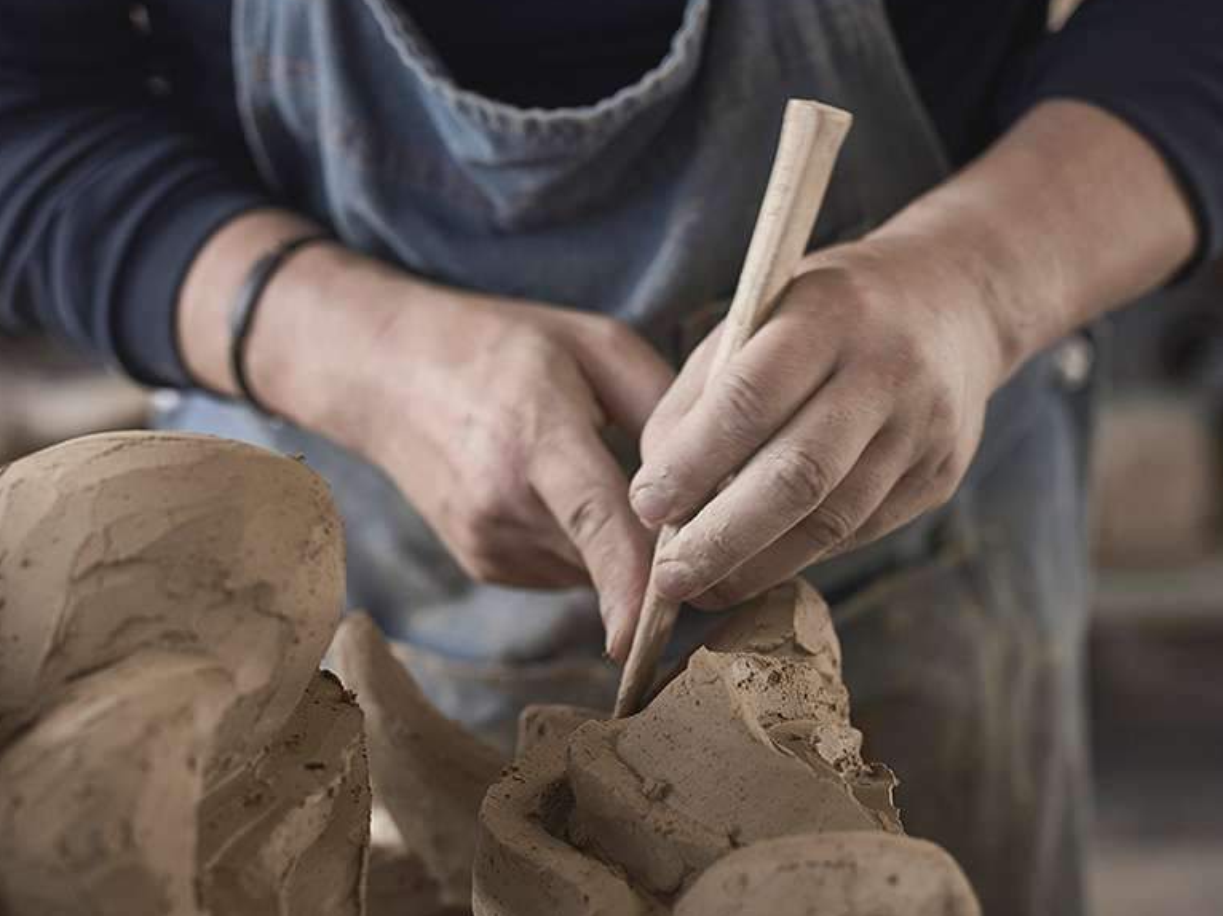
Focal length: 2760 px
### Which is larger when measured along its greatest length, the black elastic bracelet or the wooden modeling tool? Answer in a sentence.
The wooden modeling tool comes out bigger.

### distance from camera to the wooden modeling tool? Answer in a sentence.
The wooden modeling tool sits about 37.0 inches away.

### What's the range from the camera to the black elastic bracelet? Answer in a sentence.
The camera is 44.7 inches from the black elastic bracelet.

